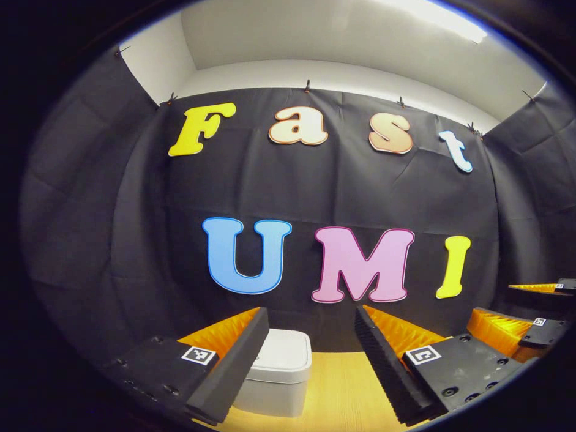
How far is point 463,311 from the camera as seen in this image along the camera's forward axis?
1.647ft

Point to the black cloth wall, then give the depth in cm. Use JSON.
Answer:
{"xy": [317, 193], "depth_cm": 67.6}

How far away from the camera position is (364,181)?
0.650m

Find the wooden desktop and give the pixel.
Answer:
(342, 394)

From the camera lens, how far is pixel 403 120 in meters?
0.654

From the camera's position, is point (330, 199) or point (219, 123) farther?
point (219, 123)

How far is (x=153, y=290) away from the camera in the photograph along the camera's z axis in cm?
67.3

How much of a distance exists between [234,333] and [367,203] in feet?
2.104

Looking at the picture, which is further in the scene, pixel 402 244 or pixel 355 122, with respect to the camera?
pixel 355 122

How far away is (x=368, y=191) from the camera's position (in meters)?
0.644

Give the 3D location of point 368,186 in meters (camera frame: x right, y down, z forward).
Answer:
(0.284, -0.121, 0.646)

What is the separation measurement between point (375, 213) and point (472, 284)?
2.015 feet

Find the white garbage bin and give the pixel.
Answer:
(278, 376)

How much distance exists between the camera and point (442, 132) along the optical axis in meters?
0.615

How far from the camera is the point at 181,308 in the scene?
69.9cm

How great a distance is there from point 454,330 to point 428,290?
0.358 metres

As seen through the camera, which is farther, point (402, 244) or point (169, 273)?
point (169, 273)

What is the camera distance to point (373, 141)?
2.186 feet

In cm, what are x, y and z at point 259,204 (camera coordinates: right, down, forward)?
(-10.3, -4.9, 69.3)

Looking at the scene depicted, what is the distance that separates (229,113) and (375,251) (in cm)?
90.7
